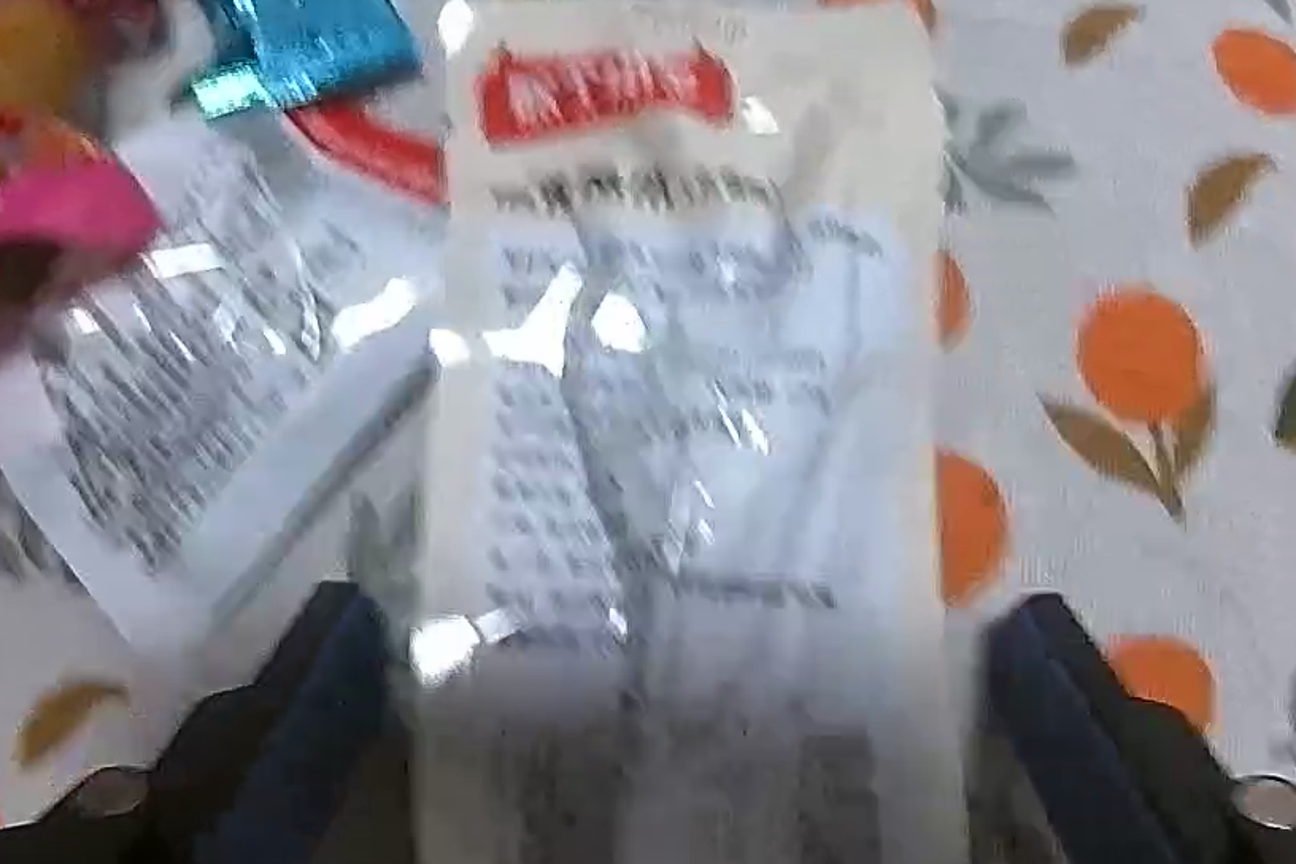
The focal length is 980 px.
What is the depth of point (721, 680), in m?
0.12
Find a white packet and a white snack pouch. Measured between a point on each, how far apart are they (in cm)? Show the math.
White packet: at (172, 415), depth ~ 12.1 cm
White snack pouch: at (693, 702), depth ~ 11.4 cm
Offset in the image plane ~ 7.9 cm
Depth offset = 12.1 - 11.4 = 0.7 cm
Total distance = sqrt(offset in the image plane**2 + depth offset**2) = sqrt(7.9**2 + 0.7**2) = 7.9 cm
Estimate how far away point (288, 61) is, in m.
0.14
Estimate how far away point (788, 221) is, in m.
0.13
